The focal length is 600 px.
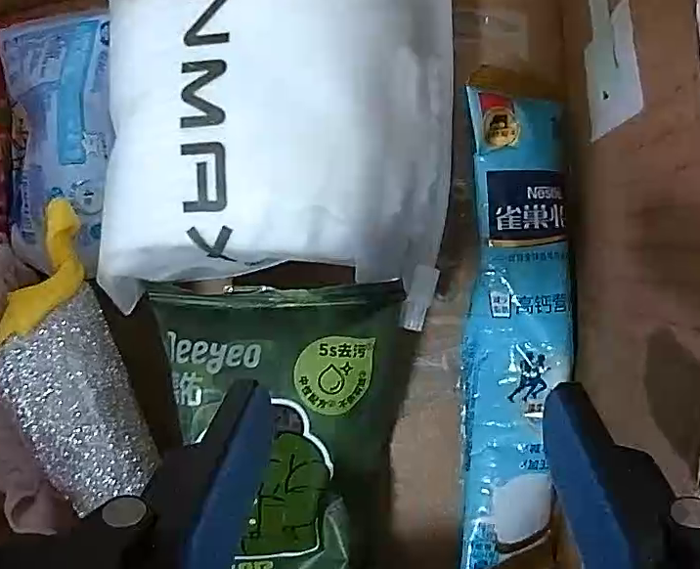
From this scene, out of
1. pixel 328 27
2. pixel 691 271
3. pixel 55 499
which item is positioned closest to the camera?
pixel 691 271

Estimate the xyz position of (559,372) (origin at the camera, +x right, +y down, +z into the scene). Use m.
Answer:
(0.062, 0.027, 0.171)

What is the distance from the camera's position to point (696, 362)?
99mm

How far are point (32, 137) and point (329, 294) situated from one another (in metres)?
0.123

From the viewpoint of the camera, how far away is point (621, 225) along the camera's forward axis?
138 mm

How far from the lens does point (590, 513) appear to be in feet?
0.277

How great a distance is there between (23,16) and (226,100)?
15.1 centimetres

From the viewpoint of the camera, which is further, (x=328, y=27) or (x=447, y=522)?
(x=447, y=522)

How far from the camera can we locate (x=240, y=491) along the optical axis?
9.8 cm

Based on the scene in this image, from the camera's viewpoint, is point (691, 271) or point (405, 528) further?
point (405, 528)

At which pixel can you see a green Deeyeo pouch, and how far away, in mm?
[292, 437], 167 mm

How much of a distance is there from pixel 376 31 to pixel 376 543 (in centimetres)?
16.9

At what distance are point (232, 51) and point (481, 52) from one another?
3.62 inches

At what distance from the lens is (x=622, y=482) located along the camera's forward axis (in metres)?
0.082

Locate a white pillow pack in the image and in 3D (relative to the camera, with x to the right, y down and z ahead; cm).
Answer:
(283,122), at (-1.7, -4.0, 14.5)

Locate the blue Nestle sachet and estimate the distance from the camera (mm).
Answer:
(517,318), 172 mm

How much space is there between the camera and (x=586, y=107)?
0.162 metres

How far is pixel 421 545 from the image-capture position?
20.9 centimetres

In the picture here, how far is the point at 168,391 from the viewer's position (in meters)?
0.207

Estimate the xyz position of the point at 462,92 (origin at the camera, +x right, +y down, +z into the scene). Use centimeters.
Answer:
(3.6, -6.2, 18.6)

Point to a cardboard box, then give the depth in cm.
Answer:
(644, 122), 11.8 cm
